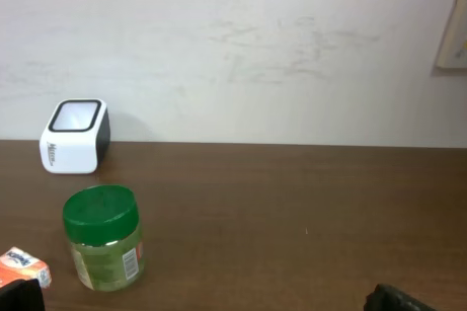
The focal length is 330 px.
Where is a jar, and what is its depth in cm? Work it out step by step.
Position in the image: (100, 210)
Edge pixels: (95, 186), (112, 290)
Size in the image = √((112 - 95)² + (290 - 186)²) = 105 px
Real size ≈ 10.0 cm
Distance = focal length · real size / size in the image = 330 · 10.0 / 105 = 31.4 cm
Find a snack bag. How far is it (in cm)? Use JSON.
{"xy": [14, 266], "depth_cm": 30.4}
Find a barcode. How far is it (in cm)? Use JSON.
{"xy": [130, 257], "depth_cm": 30.4}
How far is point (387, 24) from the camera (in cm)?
50.4
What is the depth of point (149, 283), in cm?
32.6
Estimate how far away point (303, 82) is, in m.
0.559
